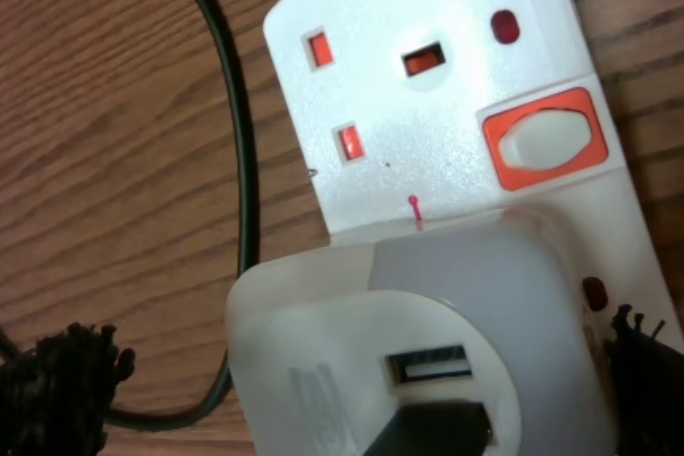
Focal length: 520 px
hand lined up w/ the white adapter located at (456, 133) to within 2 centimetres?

no

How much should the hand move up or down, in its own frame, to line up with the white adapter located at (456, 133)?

3.4 centimetres up

